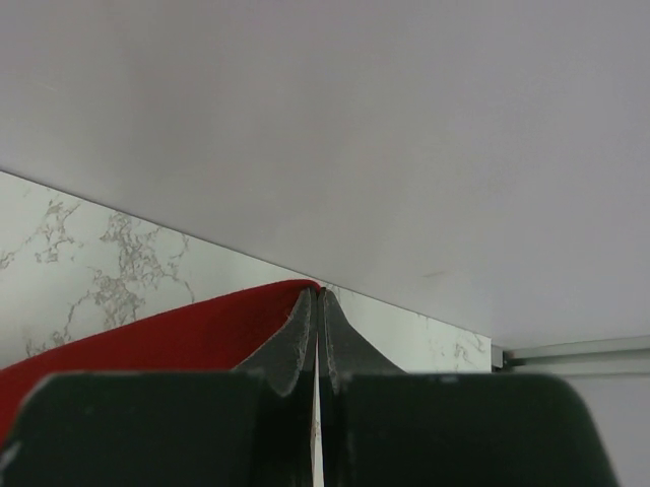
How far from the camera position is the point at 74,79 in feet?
0.56

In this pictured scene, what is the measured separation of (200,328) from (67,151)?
0.14 metres

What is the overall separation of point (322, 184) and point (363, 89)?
0.07 m

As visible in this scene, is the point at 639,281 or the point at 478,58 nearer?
the point at 478,58

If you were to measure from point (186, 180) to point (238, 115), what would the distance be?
2.84 inches

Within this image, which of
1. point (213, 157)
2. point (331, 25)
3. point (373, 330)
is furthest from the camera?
point (373, 330)

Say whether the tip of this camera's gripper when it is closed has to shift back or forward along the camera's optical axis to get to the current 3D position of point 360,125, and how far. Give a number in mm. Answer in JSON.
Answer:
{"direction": "forward", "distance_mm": 21}

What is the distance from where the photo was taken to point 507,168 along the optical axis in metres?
0.18

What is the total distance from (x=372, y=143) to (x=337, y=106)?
26mm

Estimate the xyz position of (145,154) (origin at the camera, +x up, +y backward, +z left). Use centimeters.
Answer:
(4.9, -21.4, 9.6)

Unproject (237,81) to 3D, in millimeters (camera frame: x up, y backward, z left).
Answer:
(66, -159, 35)

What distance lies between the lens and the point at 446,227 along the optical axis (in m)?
0.23

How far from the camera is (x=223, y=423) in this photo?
1.24 inches

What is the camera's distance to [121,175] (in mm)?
236

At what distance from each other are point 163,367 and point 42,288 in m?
0.13

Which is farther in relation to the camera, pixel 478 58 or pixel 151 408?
pixel 478 58

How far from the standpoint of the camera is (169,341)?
0.552ft

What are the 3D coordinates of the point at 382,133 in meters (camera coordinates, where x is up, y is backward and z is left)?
(0.048, -0.173, -0.026)

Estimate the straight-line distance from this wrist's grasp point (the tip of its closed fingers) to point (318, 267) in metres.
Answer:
0.17

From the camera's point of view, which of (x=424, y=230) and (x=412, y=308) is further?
(x=412, y=308)

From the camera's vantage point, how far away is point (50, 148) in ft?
0.73

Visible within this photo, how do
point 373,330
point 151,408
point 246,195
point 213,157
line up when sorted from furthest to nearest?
point 373,330
point 246,195
point 213,157
point 151,408

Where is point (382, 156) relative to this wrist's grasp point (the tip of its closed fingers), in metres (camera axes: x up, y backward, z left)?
(0.062, -0.037, -0.030)

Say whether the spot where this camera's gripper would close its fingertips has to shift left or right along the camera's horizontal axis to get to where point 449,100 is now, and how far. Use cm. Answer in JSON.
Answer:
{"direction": "right", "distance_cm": 5.0}

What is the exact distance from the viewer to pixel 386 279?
0.32 metres

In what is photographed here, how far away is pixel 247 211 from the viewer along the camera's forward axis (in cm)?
25.4

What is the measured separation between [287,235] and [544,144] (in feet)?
0.54
